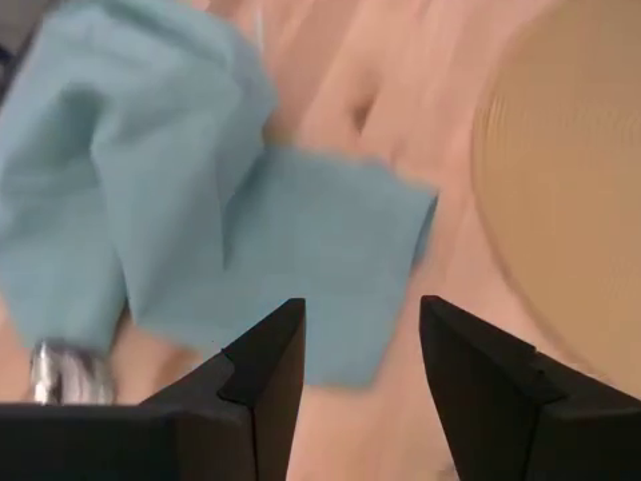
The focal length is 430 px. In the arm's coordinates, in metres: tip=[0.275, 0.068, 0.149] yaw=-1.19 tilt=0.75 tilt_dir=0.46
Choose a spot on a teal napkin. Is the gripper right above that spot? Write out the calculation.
Teal napkin: pixel (164, 215)
Spot straight below the gripper: (363, 382)
Offset right in the picture ≈ -0.113 m
Offset up in the picture ≈ 0.091 m
Picture right, in the arm's axes = (cos(yaw), sin(yaw)) = (cos(-1.19), sin(-1.19)) = (0.372, -0.928)
Picture up, in the arm's axes = (-sin(yaw), cos(yaw)) = (0.928, 0.372)
Move = offset right × picture right + offset up × picture up = -0.113 × (0.372, -0.928) + 0.091 × (0.928, 0.372) = (0.042, 0.139) m
Target = tip + move = (0.275, 0.068) + (0.042, 0.139) = (0.317, 0.207) m
Length of the move = √(0.042² + 0.139²) = 0.145 m
Lined up (within 0.02 m)? 0.145 ≥ 0.02, so no
